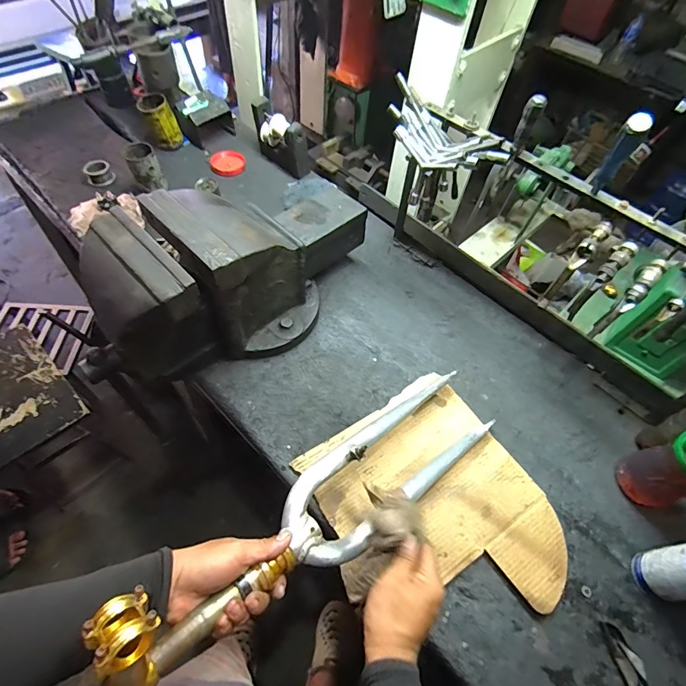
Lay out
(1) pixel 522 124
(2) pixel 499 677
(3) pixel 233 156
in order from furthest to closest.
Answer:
(3) pixel 233 156
(1) pixel 522 124
(2) pixel 499 677

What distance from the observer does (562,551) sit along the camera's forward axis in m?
0.600

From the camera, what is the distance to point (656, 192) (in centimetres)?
213.7

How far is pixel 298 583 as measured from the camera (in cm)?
120.6

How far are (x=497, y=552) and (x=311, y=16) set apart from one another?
63.20 inches

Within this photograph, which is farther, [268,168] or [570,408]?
[268,168]

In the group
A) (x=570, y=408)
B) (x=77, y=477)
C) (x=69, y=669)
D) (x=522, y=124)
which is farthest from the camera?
(x=77, y=477)

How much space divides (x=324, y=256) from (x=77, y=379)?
3.975 feet

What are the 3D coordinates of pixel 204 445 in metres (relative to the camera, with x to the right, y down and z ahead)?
(-0.530, 0.390, 1.507)

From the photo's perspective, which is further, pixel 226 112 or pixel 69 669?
pixel 226 112

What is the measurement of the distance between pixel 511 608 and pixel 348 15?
132.9 cm

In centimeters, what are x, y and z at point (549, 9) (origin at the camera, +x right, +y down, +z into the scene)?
(107.8, -173.6, 205.8)

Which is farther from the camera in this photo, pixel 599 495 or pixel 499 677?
pixel 599 495

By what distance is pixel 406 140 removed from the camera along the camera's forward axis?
66.3 centimetres

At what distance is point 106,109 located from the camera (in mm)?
1195

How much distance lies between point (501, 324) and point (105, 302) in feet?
2.457

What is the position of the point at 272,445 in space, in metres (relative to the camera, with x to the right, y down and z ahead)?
(-0.122, 0.176, 0.680)

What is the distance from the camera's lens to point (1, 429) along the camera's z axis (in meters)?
0.979

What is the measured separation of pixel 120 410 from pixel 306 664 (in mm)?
1076

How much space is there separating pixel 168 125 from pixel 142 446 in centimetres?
111.8

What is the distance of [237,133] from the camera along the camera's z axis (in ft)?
3.736

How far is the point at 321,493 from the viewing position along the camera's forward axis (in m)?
0.636

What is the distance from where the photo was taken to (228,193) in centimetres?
100.3
